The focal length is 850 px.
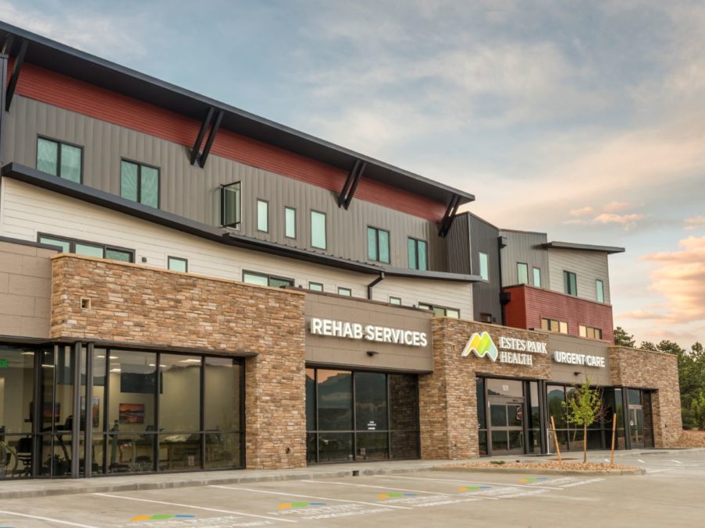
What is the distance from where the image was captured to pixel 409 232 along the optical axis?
36318mm

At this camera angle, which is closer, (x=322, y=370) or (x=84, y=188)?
(x=84, y=188)

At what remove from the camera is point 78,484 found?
1805 centimetres

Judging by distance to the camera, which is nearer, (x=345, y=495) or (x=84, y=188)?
(x=345, y=495)

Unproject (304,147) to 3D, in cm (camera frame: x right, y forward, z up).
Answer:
(-174, 3104, 429)

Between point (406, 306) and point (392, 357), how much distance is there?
9.48 ft

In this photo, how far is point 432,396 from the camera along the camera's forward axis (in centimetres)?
3096

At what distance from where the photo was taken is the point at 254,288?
24.6m

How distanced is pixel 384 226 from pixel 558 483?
1632 centimetres

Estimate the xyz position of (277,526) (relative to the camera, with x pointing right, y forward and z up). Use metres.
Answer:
(-1.10, 12.48, -3.88)

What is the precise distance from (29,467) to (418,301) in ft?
60.0

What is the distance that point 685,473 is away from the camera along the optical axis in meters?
24.1

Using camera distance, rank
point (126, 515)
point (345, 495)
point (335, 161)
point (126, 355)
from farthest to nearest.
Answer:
point (335, 161)
point (126, 355)
point (345, 495)
point (126, 515)

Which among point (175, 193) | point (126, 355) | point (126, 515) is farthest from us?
point (175, 193)

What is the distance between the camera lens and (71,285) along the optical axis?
65.5 feet

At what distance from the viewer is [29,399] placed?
2036 centimetres

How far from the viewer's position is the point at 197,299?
22881mm

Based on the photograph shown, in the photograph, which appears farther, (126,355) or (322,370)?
(322,370)

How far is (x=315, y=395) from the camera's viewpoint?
27.3m

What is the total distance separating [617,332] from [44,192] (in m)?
63.7

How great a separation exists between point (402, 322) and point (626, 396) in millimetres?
18684

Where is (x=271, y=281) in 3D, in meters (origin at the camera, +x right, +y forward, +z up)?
(-2.74, 28.60, -0.61)

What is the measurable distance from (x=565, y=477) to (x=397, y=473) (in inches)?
188
